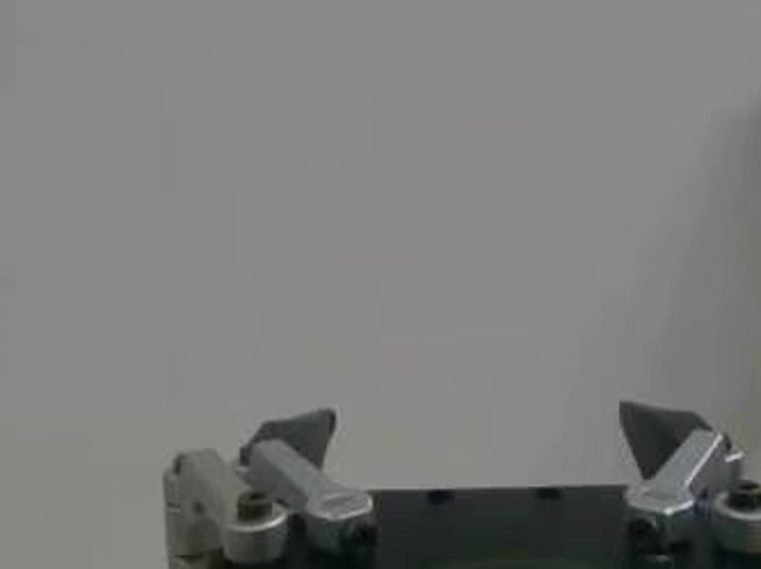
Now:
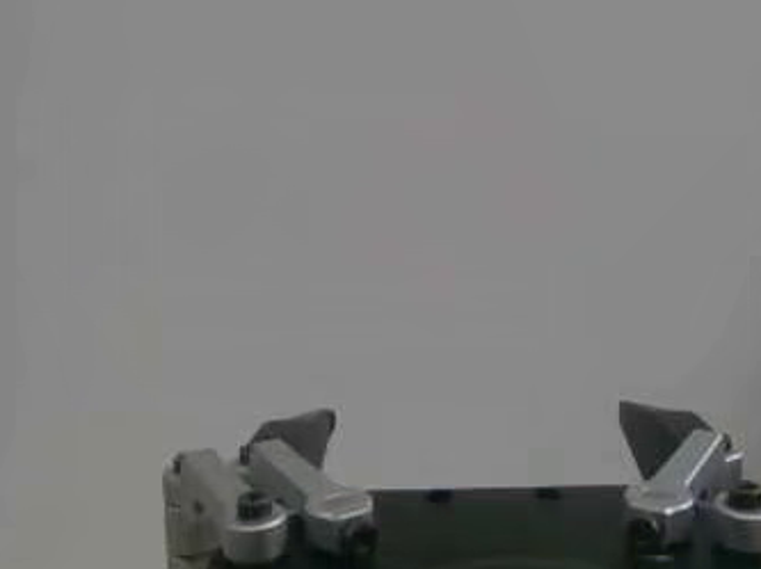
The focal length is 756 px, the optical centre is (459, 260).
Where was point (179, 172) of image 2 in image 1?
[79, 156]
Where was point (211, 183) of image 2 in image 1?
[113, 166]
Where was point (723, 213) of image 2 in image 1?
[621, 172]
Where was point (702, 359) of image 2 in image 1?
[612, 312]
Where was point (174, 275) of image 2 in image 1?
[79, 261]
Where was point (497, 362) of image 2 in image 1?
[414, 327]
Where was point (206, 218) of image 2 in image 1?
[110, 201]
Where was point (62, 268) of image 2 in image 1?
out of view
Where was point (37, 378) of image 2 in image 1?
out of view
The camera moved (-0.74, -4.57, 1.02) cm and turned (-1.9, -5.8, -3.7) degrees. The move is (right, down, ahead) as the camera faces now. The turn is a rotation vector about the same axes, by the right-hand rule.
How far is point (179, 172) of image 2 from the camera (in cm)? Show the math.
Match in image 1: (79, 156)
Lens distortion: small
Without the rotation = (79, 156) rotated by (1.9, 5.8, 3.7) degrees = (177, 114)
Parallax in y = 114 - 172 = -58 px
Pixels from centre = 114 - 260 = -146 px
Depth = (focal length * move down - pixels from centre * move ahead) / parallax = (756 * (-4.57) - (-146) * 1.02) / (-58) = (-3454.92 - (-148.92)) / (-58) = -3306 / (-58) = 57.0 cm
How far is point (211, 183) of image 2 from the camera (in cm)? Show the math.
Match in image 1: (113, 166)
Lens distortion: small
Without the rotation = (113, 166) rotated by (1.9, 5.8, 3.7) degrees = (207, 126)
Parallax in y = 126 - 183 = -57 px
Pixels from centre = 126 - 260 = -134 px
Depth = (focal length * move down - pixels from centre * move ahead) / parallax = (756 * (-4.57) - (-134) * 1.02) / (-57) = (-3454.92 - (-136.68)) / (-57) = -3318.24 / (-57) = 58.2 cm
